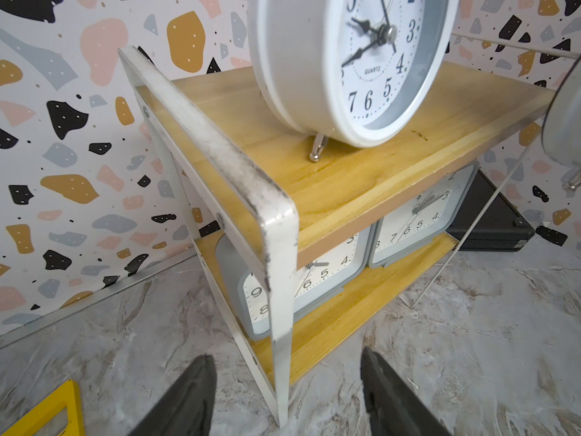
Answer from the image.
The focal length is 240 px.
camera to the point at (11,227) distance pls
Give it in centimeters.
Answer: approximately 32.5 cm
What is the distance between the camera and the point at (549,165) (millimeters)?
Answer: approximately 556 mm
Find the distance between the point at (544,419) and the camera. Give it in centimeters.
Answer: approximately 32.2 cm
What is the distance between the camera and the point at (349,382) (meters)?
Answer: approximately 0.346 m
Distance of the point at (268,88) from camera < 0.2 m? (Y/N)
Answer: Y
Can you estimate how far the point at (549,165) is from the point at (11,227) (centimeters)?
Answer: approximately 99.4 cm
